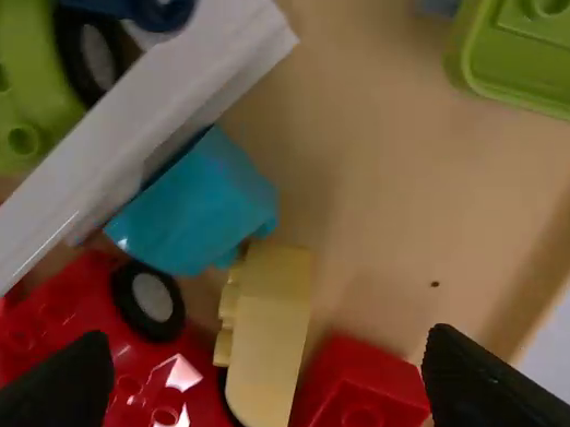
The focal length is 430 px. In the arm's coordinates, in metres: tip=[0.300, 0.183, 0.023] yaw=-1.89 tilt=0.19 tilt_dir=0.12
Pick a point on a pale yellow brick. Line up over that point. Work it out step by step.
Pale yellow brick: pixel (274, 335)
Where the gripper would land: (273, 315)
Gap right in the image: about 0.000 m
Gap up in the image: about -0.005 m
Image right, in the arm's axes = (cos(yaw), sin(yaw)) = (cos(-1.89), sin(-1.89)) = (-0.314, -0.949)
Image up, in the arm's axes = (-sin(yaw), cos(yaw)) = (0.949, -0.314)
Move = gap right * image right + gap up * image up = 0.000 * (-0.314, -0.949) + (-0.005) * (0.949, -0.314) = (-0.005, 0.002) m
Target = tip + move = (0.300, 0.183) + (-0.005, 0.002) = (0.295, 0.185) m
Distance to move = sqrt((-0.005)^2 + 0.002^2) = 0.005 m
Lined up already (within 0.02 m)? 0.005 < 0.02, so yes
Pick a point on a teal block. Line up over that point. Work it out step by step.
Teal block: pixel (194, 204)
Where the gripper would land: (273, 315)
Gap right in the image: about -0.020 m
Gap up in the image: about 0.028 m
Image right, in the arm's axes = (cos(yaw), sin(yaw)) = (cos(-1.89), sin(-1.89)) = (-0.314, -0.949)
Image up, in the arm's axes = (-sin(yaw), cos(yaw)) = (0.949, -0.314)
Move = gap right * image right + gap up * image up = -0.020 * (-0.314, -0.949) + 0.028 * (0.949, -0.314) = (0.033, 0.010) m
Target = tip + move = (0.300, 0.183) + (0.033, 0.010) = (0.333, 0.193) m
Distance to move = sqrt(0.033^2 + 0.010^2) = 0.034 m
Lined up already (within 0.02 m)? 0.034 >= 0.02, so no
